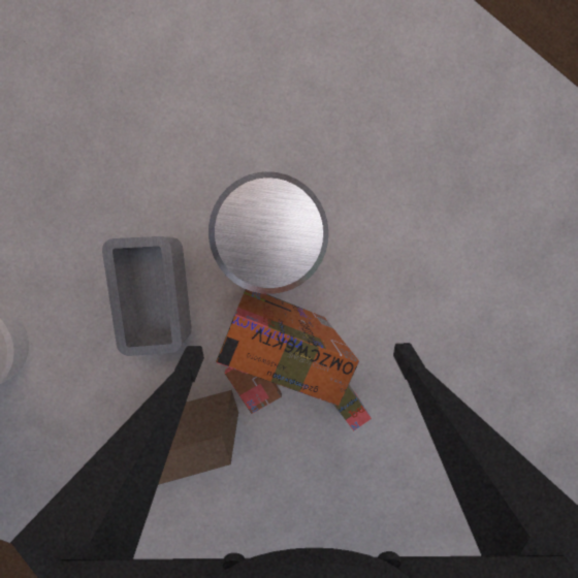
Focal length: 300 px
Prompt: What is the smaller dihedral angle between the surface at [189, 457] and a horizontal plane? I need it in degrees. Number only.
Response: 0

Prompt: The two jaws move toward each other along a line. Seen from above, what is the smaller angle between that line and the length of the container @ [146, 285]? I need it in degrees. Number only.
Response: 88

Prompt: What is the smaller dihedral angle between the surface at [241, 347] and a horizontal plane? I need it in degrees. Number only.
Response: 0

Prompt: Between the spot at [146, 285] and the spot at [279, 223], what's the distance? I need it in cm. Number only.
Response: 17.0

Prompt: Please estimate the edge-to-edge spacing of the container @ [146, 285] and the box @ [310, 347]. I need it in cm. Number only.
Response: 4.2

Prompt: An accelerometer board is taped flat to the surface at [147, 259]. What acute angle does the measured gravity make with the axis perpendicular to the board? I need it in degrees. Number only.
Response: 0

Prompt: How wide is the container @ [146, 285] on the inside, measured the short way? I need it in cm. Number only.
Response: 3.8

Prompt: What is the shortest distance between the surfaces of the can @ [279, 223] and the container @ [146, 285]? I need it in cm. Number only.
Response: 4.6

